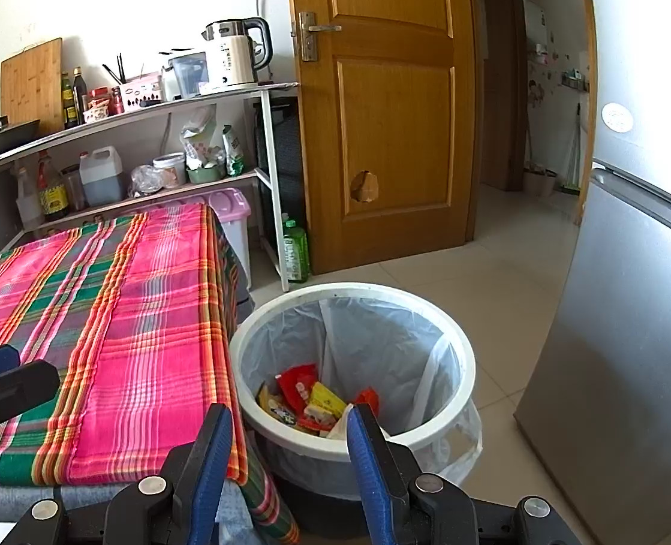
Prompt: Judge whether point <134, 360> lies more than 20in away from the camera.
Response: No

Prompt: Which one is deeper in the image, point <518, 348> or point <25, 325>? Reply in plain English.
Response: Given point <25, 325> and point <518, 348>, the farther one from the lens is point <518, 348>.

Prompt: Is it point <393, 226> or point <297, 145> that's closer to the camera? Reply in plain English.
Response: When point <393, 226> and point <297, 145> are compared by distance to the camera, the closer is point <297, 145>.

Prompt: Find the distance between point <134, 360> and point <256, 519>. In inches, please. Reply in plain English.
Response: In the real scene, point <134, 360> and point <256, 519> are separated by 6.5in, point to point.

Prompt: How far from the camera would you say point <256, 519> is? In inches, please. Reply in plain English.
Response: The distance between the lens and point <256, 519> is 8.7in.

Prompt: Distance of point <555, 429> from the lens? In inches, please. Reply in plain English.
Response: From the lens, point <555, 429> is about 24.7in away.

